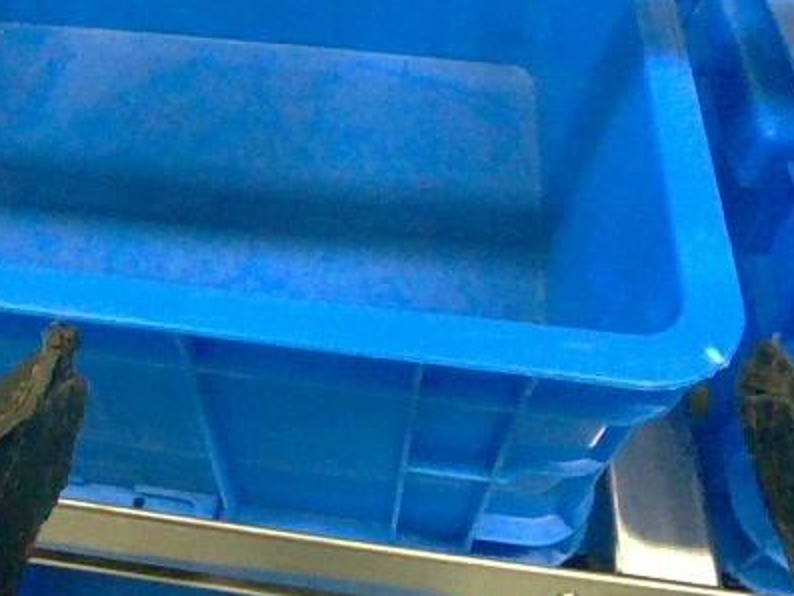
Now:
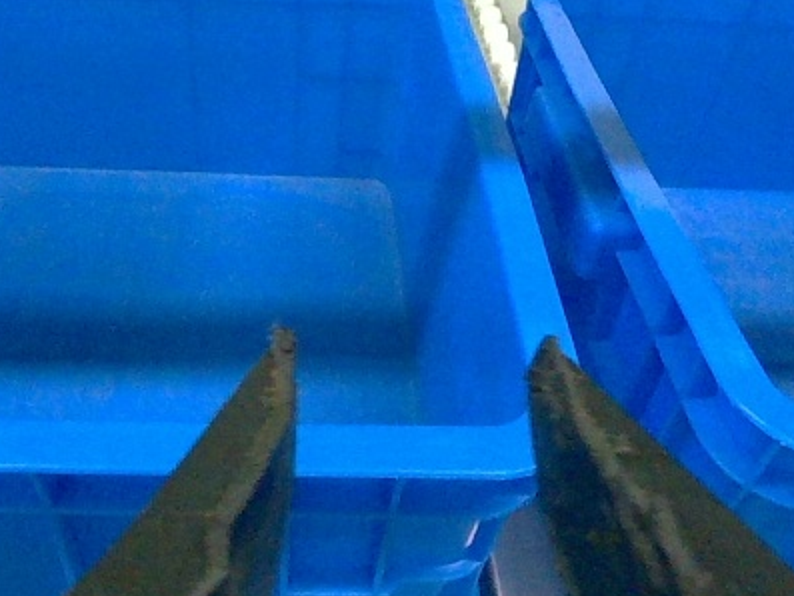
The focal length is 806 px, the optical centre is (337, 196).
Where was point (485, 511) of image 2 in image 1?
[614, 416]
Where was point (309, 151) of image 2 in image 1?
[451, 33]
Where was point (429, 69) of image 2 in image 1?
out of view
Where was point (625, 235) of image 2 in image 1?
out of view
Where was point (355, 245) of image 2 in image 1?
[492, 133]
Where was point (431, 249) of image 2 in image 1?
[575, 143]
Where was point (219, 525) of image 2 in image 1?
on the gripper
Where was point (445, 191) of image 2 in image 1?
[597, 83]
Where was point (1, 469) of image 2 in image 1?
[148, 326]
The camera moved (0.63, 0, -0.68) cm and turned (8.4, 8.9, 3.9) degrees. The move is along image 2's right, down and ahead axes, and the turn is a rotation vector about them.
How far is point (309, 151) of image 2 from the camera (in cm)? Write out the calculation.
Match in image 1: (451, 33)
Lens distortion: small
Corrected for the turn = (451, 33) rotated by (-8.4, -8.9, -3.9) degrees = (317, 151)
Parallax in x = 317 - 309 = 8 px, too small to triangulate
Depth ≈ 52.1 cm
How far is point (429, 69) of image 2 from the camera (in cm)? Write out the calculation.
Match in image 1: out of view, so can't triangulate
Depth ≈ 42.3 cm
